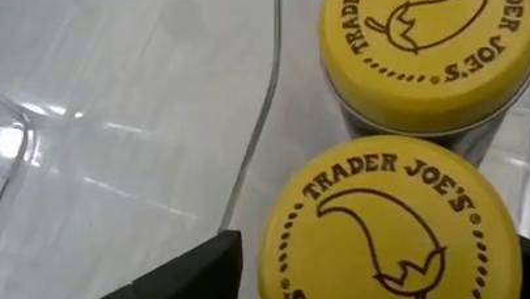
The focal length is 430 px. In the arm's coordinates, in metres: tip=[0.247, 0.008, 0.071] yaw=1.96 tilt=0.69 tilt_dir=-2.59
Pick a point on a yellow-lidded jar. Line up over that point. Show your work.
Yellow-lidded jar: pixel (390, 265)
Going straight down, the gripper lands at: (367, 248)
Offset right in the picture: about 0.006 m
Offset up in the picture: about -0.009 m
Picture right, in the arm's axes = (cos(yaw), sin(yaw)) = (cos(1.96), sin(1.96)) = (-0.379, 0.925)
Picture up, in the arm's axes = (-sin(yaw), cos(yaw)) = (-0.925, -0.379)
Move = offset right * picture right + offset up * picture up = 0.006 * (-0.379, 0.925) + (-0.009) * (-0.925, -0.379) = (0.006, 0.009) m
Goal = tip + move = (0.247, 0.008) + (0.006, 0.009) = (0.253, 0.017) m
Length of the move = sqrt(0.006^2 + 0.009^2) = 0.011 m
Lined up before moving (within 0.02 m)? 0.011 < 0.02, so yes
